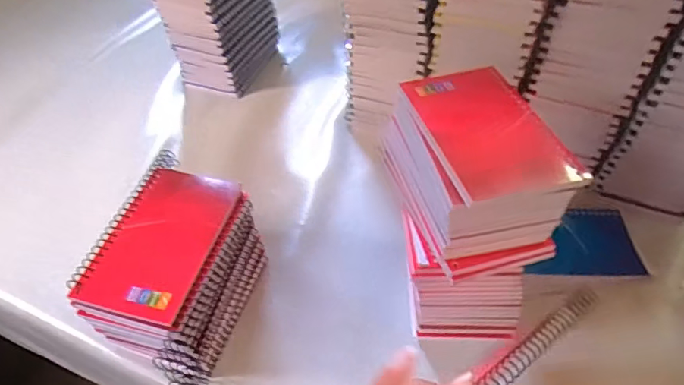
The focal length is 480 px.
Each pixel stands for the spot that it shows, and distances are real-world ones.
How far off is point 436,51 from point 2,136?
0.558 m

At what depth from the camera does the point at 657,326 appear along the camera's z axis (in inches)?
16.38

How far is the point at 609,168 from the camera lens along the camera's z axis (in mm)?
491

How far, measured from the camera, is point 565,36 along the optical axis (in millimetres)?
428

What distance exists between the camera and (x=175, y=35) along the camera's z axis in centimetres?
59.5

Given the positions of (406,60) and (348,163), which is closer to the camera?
(406,60)

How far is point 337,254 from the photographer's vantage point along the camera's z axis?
0.476 m

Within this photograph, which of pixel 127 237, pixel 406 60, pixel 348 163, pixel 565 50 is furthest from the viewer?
pixel 348 163

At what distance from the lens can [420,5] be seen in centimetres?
45.1

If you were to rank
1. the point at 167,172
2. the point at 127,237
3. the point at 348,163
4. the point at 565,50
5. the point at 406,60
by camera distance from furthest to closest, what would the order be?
1. the point at 348,163
2. the point at 406,60
3. the point at 565,50
4. the point at 167,172
5. the point at 127,237

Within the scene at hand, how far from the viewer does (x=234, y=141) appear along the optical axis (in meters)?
0.581

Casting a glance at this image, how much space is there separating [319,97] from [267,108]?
2.73 inches

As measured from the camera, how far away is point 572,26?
0.421m

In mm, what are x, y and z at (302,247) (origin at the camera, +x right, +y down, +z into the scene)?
(-41, 56, 478)

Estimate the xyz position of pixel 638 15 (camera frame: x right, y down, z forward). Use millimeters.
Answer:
(228, -136, 392)

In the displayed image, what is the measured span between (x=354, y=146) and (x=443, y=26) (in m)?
0.174

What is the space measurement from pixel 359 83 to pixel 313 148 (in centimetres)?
9.4

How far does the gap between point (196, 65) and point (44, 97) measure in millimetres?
249

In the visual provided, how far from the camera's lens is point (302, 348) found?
40.9 cm

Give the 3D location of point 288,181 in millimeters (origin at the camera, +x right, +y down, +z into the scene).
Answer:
(-62, -13, 546)

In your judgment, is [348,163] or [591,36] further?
[348,163]

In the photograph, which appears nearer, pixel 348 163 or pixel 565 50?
pixel 565 50

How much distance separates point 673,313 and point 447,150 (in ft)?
0.878
